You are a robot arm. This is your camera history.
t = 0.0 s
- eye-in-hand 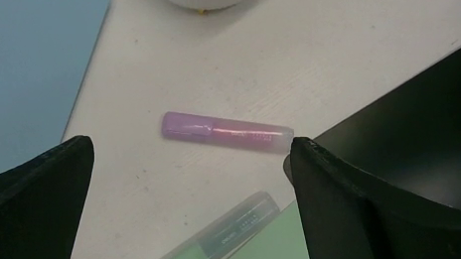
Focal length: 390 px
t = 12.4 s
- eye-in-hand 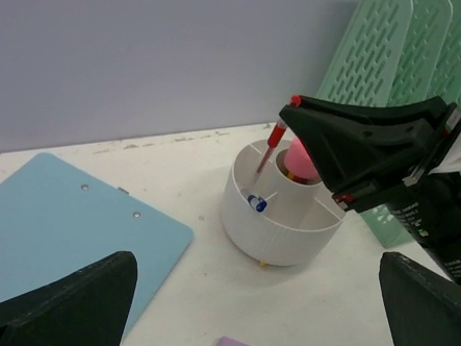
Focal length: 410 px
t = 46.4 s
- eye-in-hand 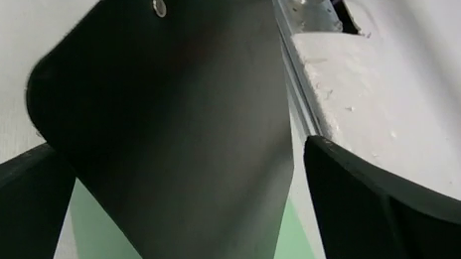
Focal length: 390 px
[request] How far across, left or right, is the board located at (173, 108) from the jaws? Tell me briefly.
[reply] Roughly 0.7 cm to the left for the board located at (173, 108).
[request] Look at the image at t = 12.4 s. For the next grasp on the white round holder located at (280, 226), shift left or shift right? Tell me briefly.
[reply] Right.
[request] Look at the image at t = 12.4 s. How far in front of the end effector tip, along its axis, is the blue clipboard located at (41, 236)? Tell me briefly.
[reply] It's 17.5 cm.
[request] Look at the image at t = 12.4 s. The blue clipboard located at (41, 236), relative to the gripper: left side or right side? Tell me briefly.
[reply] That's left.
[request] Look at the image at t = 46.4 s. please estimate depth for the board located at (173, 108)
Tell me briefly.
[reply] About 15.1 cm.
